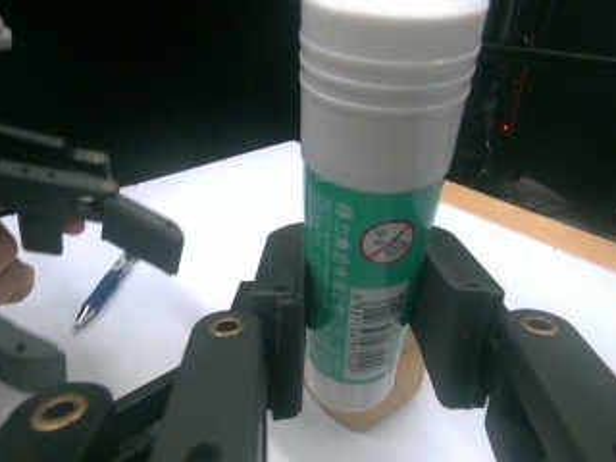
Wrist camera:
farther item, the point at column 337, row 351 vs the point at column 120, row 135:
The point at column 120, row 135
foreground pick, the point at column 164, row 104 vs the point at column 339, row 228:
The point at column 339, row 228
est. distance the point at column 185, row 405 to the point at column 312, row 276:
38 millimeters
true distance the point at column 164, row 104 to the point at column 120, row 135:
147 millimeters
